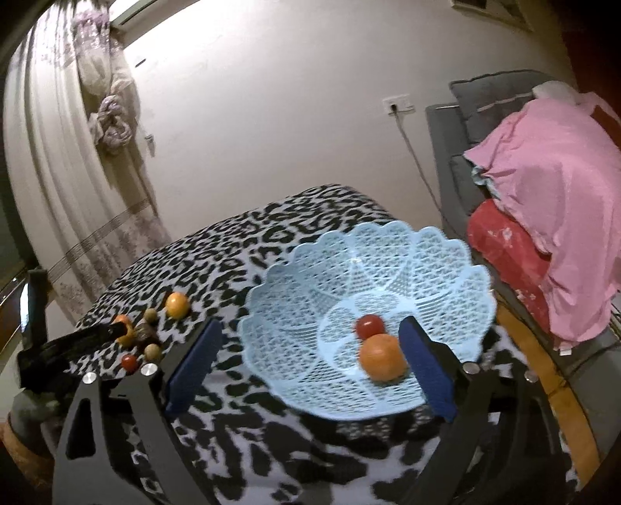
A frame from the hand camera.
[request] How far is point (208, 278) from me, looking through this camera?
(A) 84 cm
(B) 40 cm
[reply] (B)
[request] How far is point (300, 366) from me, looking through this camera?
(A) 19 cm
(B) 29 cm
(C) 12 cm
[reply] (A)
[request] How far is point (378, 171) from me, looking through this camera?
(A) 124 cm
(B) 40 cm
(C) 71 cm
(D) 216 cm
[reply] (A)
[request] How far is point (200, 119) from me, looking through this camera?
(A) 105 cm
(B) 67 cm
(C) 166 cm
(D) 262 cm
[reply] (A)
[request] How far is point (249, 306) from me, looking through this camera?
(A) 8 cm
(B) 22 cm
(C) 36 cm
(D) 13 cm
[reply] (B)
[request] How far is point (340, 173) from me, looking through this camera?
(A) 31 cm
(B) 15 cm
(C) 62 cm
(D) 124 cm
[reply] (D)
